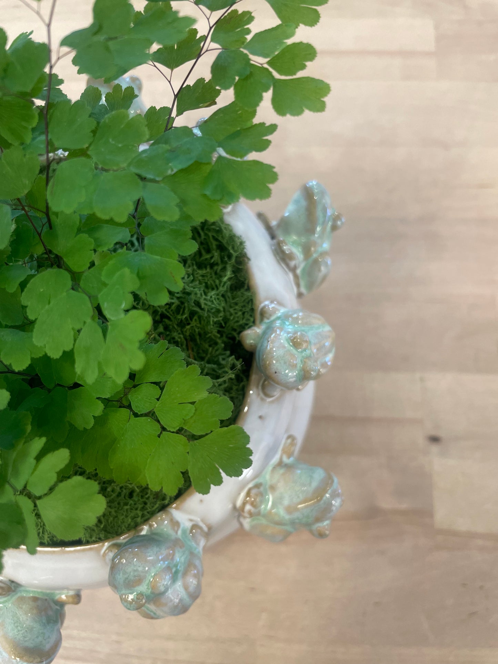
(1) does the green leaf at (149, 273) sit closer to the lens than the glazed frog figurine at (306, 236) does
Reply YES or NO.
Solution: YES
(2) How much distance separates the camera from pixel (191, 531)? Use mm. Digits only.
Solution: 241
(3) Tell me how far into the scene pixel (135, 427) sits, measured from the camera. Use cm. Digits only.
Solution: 20.7
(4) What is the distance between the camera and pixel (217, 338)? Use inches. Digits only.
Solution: 10.0
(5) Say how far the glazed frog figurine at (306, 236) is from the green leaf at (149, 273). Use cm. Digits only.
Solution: 9.7
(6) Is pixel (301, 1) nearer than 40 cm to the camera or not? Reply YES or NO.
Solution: YES
